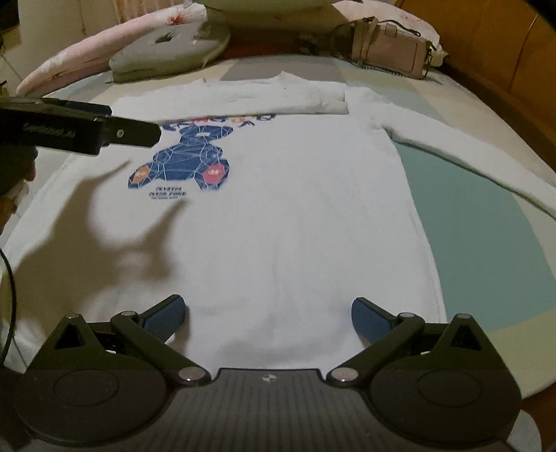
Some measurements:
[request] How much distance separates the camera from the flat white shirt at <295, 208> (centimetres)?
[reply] Roughly 19 cm from the viewpoint.
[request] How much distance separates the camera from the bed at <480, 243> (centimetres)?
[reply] Roughly 17 cm from the viewpoint.
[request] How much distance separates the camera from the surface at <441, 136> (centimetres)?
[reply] Roughly 28 cm from the viewpoint.
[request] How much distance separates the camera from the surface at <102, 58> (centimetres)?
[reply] Roughly 65 cm from the viewpoint.
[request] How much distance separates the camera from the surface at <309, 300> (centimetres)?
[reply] Roughly 15 cm from the viewpoint.
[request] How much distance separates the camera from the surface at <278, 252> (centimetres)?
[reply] Roughly 17 cm from the viewpoint.
